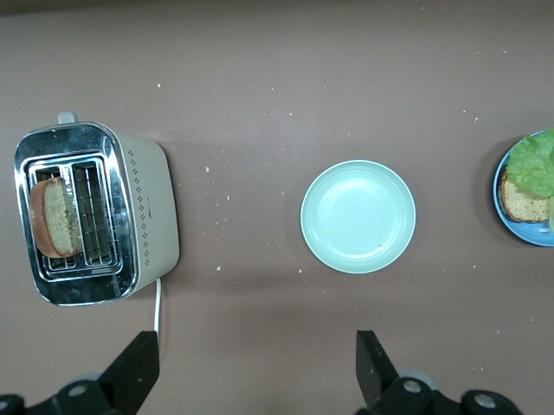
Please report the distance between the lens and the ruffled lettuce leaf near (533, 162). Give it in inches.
21.6 inches
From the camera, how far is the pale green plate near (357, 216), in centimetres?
59.8 centimetres
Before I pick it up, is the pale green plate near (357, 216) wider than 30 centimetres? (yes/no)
No
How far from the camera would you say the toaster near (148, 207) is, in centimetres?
50.0 centimetres
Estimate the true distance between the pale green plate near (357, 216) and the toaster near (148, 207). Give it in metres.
0.348 metres
